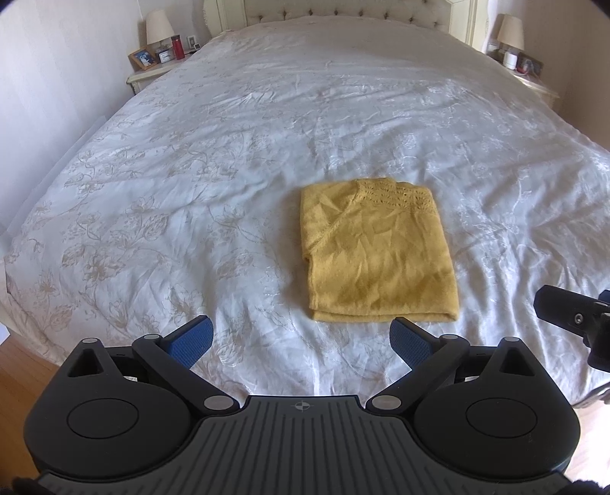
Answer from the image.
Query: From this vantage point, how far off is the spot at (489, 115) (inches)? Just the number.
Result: 25.0
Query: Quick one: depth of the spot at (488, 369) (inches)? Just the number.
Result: 2.6
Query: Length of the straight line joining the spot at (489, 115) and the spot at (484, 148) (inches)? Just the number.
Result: 9.2
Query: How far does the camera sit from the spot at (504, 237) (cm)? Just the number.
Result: 38.5
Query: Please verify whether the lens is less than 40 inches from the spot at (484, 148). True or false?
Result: true
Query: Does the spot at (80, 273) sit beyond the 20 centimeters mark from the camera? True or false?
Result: true
